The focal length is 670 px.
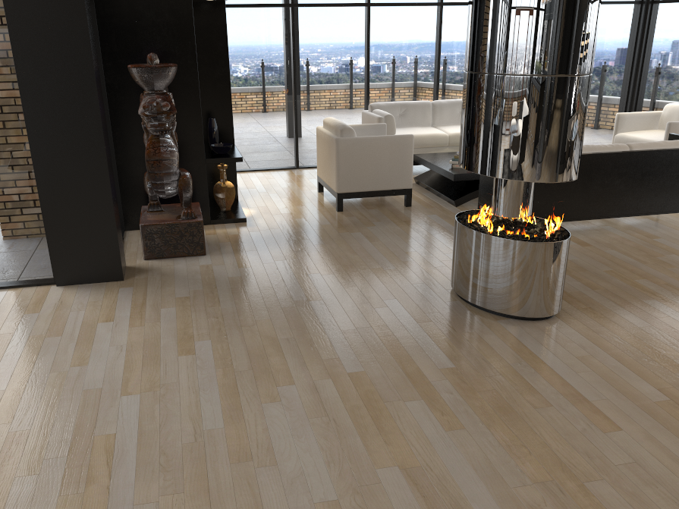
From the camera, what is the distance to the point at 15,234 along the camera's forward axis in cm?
488

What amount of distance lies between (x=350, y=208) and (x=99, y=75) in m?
3.03

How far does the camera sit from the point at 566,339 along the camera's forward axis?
4030mm

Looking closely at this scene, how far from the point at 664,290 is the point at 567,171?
1.45 meters

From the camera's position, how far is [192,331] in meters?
4.17

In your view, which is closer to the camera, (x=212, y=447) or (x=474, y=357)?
(x=212, y=447)

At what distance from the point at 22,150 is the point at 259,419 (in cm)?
284

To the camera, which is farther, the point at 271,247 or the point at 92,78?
the point at 271,247

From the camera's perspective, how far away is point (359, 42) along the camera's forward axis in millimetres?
9023

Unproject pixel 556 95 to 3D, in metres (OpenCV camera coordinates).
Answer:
(1.21, -0.88, 3.85)

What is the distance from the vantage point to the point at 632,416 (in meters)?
3.20

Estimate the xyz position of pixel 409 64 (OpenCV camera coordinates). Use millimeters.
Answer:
(932, -2537, 9262)

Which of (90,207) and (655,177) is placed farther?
(655,177)

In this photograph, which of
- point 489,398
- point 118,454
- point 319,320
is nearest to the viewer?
point 118,454

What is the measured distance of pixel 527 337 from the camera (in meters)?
4.05

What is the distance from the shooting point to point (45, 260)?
499 centimetres

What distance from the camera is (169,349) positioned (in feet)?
12.9

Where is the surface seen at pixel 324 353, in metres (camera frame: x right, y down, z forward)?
(-0.09, 0.58, 3.87)

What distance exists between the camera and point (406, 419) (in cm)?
318

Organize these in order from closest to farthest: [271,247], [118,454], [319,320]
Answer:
[118,454] → [319,320] → [271,247]

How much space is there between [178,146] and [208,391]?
134 inches

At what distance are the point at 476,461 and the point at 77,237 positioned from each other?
3.40 m

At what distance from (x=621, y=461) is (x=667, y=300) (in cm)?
211
